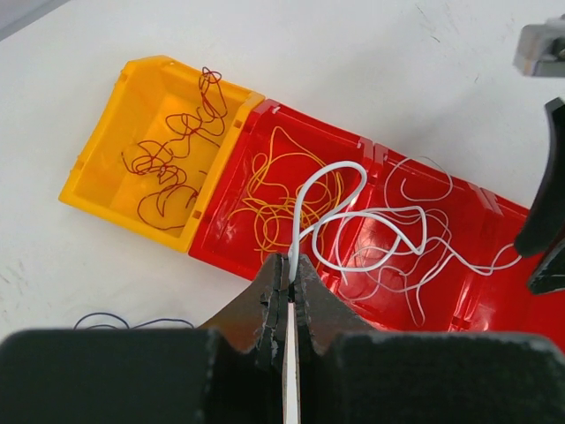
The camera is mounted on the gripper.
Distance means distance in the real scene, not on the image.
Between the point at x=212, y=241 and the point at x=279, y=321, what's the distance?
27.5 cm
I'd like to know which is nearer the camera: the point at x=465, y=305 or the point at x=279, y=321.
the point at x=279, y=321
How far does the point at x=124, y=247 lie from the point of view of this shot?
40.4 cm
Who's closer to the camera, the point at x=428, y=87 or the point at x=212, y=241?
the point at x=212, y=241
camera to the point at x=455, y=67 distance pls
44.6 cm
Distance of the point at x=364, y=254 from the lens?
40.6 cm
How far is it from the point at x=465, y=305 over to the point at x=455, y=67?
28.4 cm
